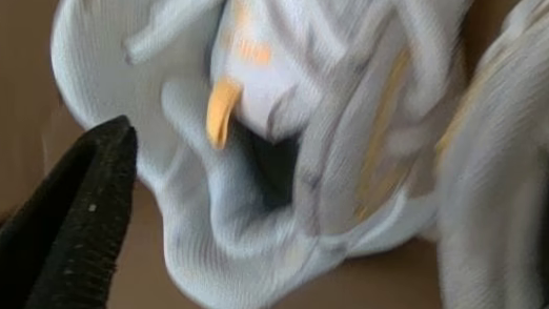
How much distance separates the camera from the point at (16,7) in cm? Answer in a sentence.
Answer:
It's roughly 22.0 centimeters from the lens.
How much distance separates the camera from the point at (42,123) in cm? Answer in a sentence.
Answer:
It's roughly 24.5 centimeters from the lens.
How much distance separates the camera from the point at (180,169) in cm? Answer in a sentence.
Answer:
It's roughly 19.7 centimeters from the lens.
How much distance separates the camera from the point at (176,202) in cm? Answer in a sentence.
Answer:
It's roughly 19.8 centimeters from the lens.
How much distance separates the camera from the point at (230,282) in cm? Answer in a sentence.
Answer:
It's roughly 19.4 centimeters from the lens.
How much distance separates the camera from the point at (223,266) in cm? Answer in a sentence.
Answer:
It's roughly 19.5 centimeters from the lens.
